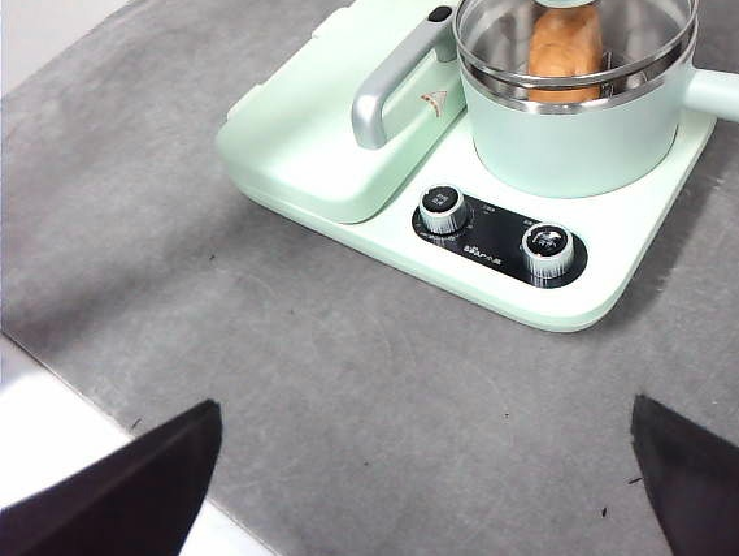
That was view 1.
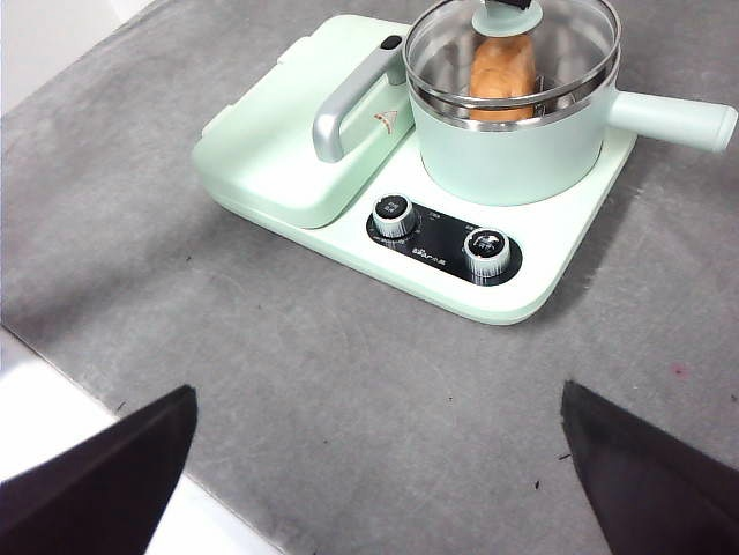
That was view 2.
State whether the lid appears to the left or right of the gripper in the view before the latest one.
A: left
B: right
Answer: B: right
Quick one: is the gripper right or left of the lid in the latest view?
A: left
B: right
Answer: A: left
